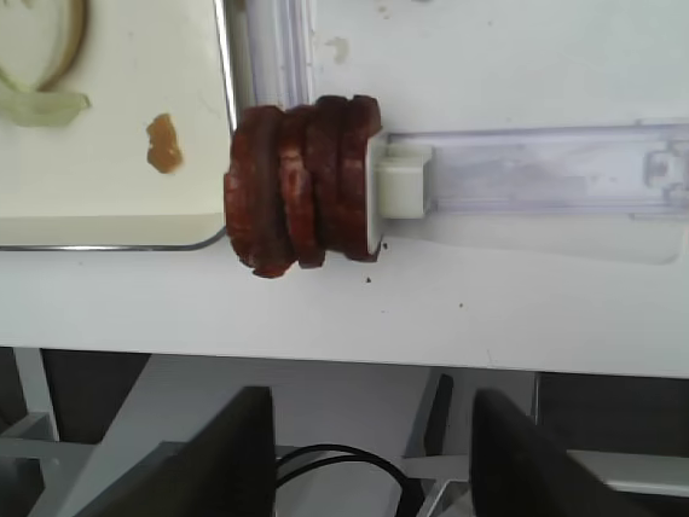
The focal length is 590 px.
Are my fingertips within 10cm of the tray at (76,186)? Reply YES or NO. NO.
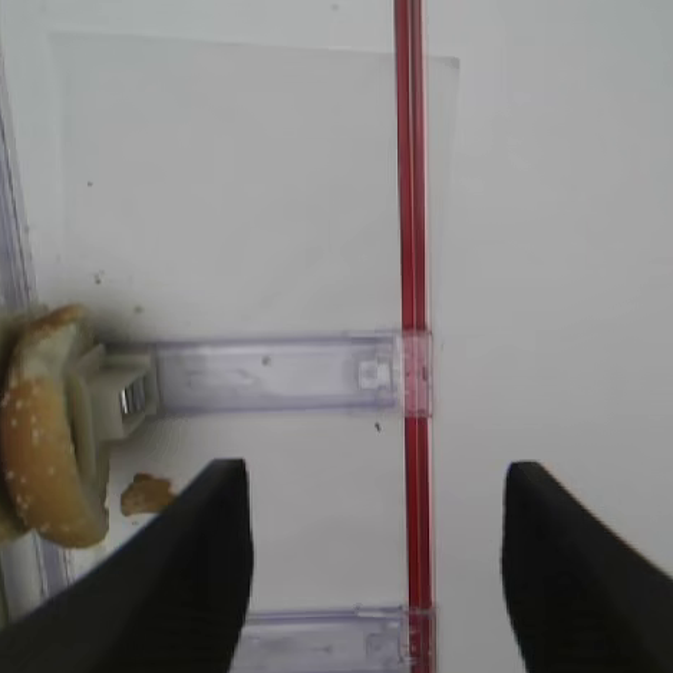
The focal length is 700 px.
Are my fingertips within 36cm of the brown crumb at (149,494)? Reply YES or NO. YES.
